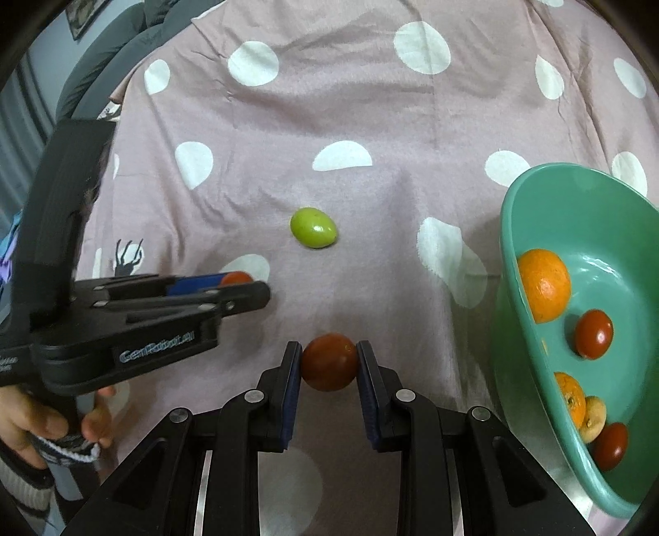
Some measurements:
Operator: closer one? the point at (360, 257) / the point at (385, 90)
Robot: The point at (360, 257)
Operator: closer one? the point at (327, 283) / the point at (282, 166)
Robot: The point at (327, 283)
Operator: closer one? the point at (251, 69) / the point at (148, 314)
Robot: The point at (148, 314)
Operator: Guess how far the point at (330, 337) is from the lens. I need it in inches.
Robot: About 4 inches
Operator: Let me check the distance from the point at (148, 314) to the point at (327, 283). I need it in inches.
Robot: About 5 inches
